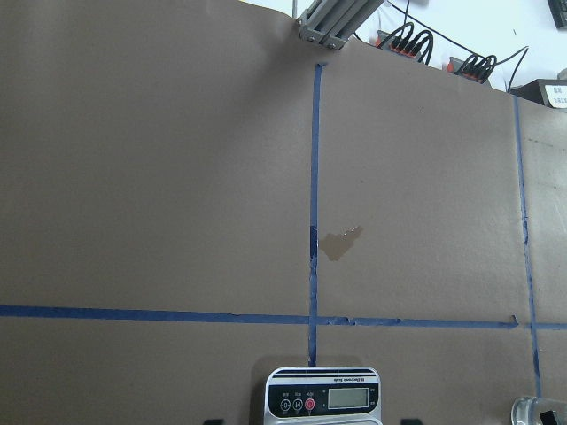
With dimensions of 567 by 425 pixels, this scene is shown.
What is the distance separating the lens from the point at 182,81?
0.481 metres

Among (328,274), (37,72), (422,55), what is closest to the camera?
(37,72)

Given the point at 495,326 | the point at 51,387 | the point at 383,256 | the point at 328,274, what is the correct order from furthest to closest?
1. the point at 495,326
2. the point at 383,256
3. the point at 328,274
4. the point at 51,387

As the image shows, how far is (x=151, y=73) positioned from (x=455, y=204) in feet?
1.526

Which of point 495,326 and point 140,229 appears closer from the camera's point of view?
point 140,229

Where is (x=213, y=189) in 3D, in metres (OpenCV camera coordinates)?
(-0.080, -0.030, 0.473)

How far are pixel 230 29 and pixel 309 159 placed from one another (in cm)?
19.2

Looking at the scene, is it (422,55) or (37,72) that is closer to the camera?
(37,72)

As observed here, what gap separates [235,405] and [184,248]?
176 millimetres

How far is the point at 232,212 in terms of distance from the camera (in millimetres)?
477

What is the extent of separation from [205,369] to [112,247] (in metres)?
0.159

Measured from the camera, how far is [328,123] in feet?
1.827

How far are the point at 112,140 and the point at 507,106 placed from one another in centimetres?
65.1

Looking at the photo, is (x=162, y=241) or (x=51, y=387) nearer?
(x=51, y=387)

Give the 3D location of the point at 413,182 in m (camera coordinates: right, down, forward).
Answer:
(0.189, -0.047, 0.601)

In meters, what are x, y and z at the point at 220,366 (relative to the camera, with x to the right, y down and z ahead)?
(-0.068, 0.161, 0.439)

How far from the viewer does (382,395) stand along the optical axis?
0.514 m

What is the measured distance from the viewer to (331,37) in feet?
1.823

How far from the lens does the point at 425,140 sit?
62.6cm

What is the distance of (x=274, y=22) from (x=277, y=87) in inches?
3.64

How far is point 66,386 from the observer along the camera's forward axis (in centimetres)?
37.8

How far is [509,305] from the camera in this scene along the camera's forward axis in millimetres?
637

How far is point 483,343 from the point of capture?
0.600 metres
